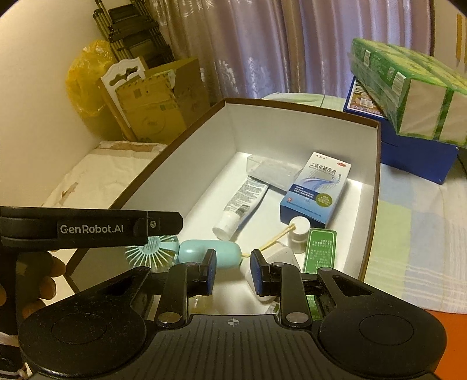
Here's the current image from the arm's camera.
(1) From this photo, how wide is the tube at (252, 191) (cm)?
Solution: 3.6 cm
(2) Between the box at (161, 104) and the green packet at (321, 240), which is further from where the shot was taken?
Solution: The box
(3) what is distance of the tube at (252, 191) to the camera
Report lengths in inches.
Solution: 13.1 in
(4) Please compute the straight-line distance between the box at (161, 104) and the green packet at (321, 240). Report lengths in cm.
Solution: 96.2 cm
